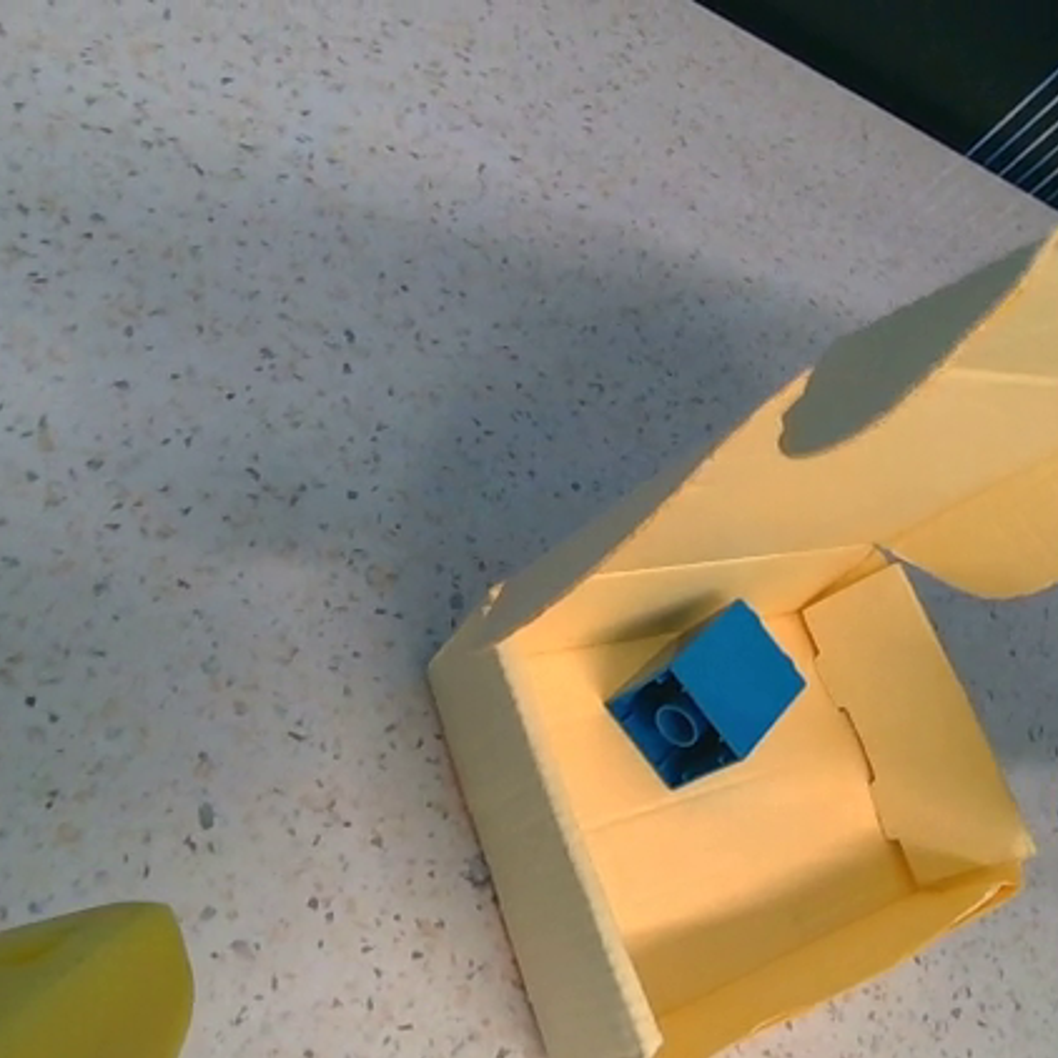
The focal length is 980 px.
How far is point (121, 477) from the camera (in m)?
0.225
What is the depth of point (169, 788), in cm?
20.4
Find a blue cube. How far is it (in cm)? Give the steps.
Pixel: (700, 708)
Endpoints: (642, 753), (778, 647)
Size in the image = √((778 − 642)² + (753 − 647)²) = 172 px
True size ≈ 4.8 cm
Depth = focal length × true size / size in the image = 980 × 4.8 / 172 = 27.3 cm
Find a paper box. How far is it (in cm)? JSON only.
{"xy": [984, 439], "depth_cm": 21.9}
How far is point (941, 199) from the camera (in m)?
0.564
